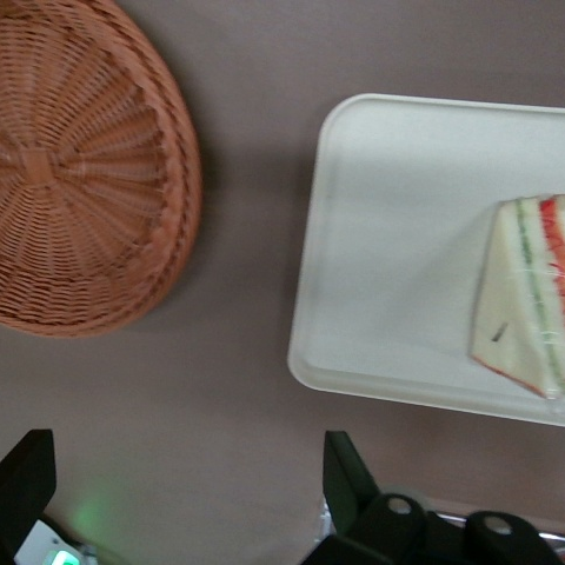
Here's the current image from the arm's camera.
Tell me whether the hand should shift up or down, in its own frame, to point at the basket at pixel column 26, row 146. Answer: Up.
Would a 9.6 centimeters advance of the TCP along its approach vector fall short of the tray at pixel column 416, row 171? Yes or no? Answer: Yes.
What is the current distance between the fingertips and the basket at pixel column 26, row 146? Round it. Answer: 32 centimeters.
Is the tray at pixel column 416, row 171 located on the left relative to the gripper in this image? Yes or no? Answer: No.
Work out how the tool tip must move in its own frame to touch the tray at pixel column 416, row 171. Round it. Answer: Right by 16 centimeters, up by 11 centimeters, forward by 21 centimeters.
